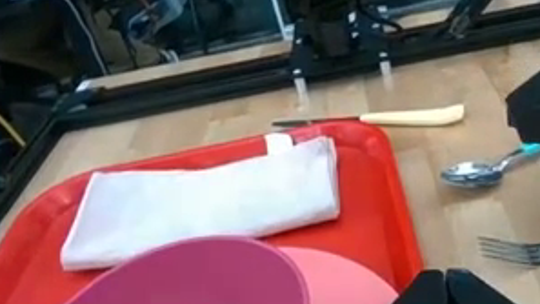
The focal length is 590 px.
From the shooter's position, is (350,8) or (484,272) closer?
(484,272)

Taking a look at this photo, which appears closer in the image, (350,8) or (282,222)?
(282,222)

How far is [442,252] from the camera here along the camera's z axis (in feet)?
1.388

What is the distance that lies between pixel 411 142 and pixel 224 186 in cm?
18.4

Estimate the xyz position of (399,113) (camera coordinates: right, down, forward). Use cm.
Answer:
(13.5, -4.0, 60.6)

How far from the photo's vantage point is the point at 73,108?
84.6cm

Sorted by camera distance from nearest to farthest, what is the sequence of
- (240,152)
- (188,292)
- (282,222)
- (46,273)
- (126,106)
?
1. (188,292)
2. (282,222)
3. (46,273)
4. (240,152)
5. (126,106)

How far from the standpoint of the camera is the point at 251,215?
506 millimetres

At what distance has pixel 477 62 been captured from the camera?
689 millimetres

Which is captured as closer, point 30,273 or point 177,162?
point 30,273

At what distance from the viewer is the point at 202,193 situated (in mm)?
560

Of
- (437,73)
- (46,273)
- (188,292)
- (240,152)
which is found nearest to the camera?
(188,292)

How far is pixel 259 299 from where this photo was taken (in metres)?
0.356

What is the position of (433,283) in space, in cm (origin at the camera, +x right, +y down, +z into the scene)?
(2.7, 2.2, 9.5)

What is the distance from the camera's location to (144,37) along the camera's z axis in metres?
2.642

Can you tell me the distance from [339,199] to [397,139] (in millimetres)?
110

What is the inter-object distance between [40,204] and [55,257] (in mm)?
77

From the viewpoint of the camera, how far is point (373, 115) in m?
0.618

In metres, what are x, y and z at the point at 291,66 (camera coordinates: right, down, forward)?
(0.031, -0.108, 0.771)

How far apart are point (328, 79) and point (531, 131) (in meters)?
0.397

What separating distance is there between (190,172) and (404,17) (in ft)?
1.293

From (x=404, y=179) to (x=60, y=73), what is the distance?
267.5cm

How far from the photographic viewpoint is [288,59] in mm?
806
